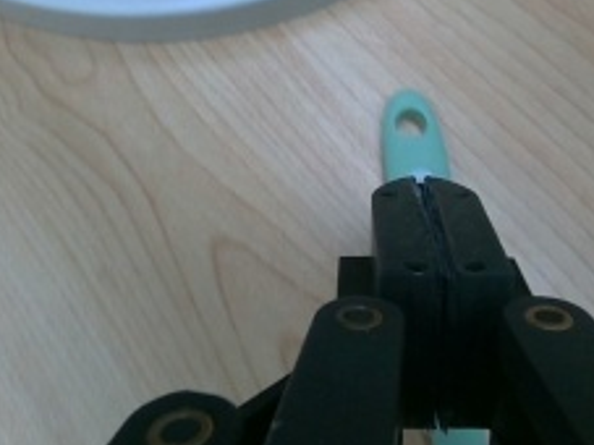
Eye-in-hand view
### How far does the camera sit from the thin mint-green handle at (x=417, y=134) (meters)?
0.138

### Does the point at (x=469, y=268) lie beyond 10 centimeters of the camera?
No

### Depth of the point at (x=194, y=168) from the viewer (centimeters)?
14.2

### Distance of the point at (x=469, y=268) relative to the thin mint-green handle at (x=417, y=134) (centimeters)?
6.8

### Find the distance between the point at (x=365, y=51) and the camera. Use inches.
5.7

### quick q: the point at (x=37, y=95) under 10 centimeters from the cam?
No

